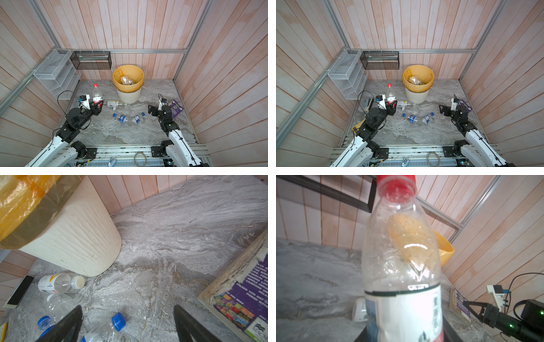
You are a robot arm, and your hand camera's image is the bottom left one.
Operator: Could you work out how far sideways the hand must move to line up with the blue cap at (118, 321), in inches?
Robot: That's 0.7 inches left.
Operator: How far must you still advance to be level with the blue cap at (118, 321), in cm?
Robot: 5.8 centimetres along the approach axis.
